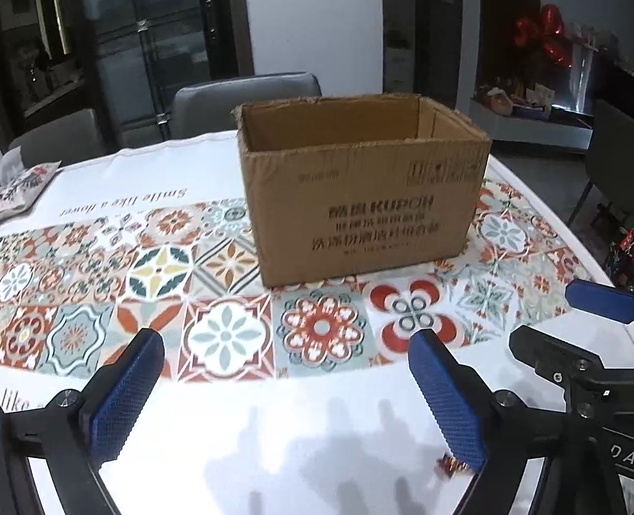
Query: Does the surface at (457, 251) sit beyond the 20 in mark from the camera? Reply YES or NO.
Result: NO
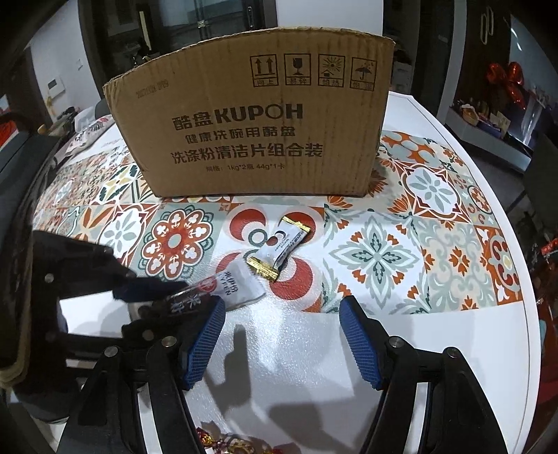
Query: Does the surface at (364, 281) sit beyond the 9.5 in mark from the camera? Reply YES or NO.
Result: NO
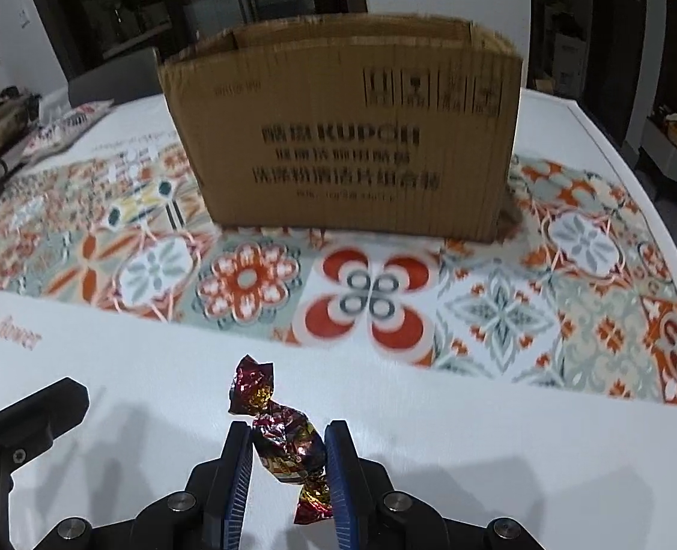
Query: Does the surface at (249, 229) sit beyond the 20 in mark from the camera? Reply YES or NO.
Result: NO
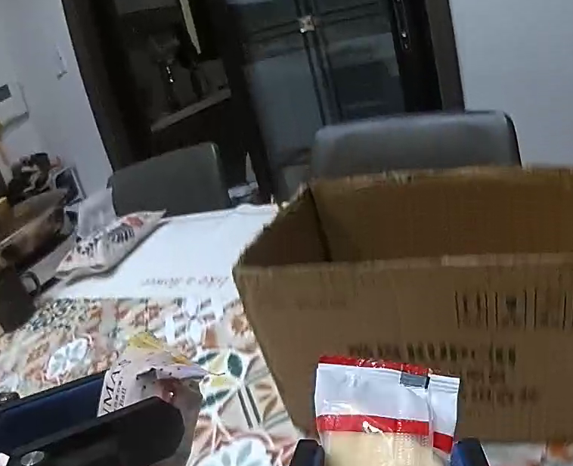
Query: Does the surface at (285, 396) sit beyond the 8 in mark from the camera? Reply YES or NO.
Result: YES
